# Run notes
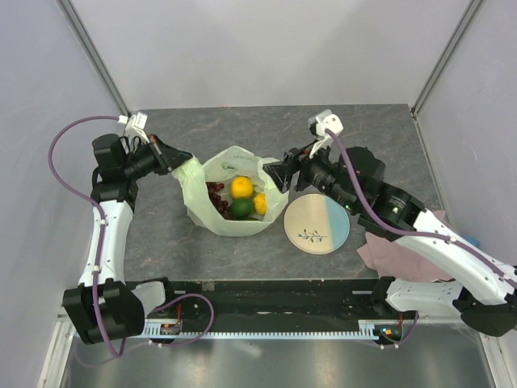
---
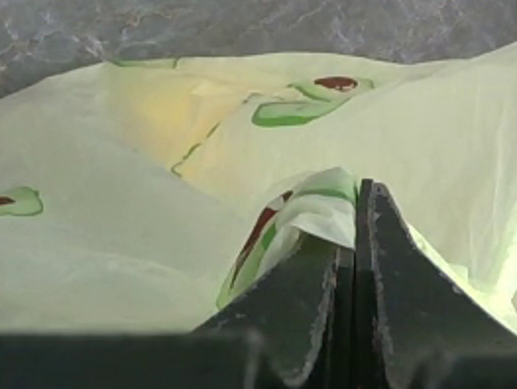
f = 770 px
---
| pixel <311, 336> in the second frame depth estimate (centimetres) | 8.1 |
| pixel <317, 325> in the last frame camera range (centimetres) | 8.4 |
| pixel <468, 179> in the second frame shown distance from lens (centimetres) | 19.3 |
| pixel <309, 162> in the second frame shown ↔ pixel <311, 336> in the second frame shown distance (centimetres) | 16.6 |
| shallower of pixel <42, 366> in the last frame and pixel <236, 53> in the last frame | pixel <42, 366> in the last frame |
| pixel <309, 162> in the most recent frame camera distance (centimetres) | 24.4 |
